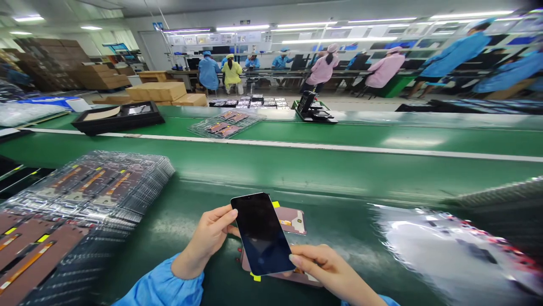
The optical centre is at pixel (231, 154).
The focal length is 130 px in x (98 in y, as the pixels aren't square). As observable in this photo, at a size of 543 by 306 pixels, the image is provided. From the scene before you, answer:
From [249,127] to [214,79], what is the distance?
11.316ft

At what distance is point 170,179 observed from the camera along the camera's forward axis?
490mm

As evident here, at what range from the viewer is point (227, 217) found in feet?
0.796

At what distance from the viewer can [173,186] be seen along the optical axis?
0.461 m

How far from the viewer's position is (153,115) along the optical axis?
840 millimetres

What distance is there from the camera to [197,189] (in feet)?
1.466

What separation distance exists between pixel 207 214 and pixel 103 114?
1.043 metres

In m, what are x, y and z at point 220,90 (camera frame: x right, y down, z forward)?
(-0.343, -2.744, 4.344)

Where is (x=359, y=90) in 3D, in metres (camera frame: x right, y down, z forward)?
(3.558, -2.342, 3.681)

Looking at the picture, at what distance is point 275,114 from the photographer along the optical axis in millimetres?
972

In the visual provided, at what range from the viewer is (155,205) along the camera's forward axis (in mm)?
408

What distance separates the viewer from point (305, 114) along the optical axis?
1055mm

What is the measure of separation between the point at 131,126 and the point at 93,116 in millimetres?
237

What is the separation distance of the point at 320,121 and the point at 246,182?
763mm

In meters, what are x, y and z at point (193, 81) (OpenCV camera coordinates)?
(-1.137, -2.869, 3.981)

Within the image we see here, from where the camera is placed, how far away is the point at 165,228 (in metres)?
0.354

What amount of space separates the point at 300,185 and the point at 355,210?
6.13 inches
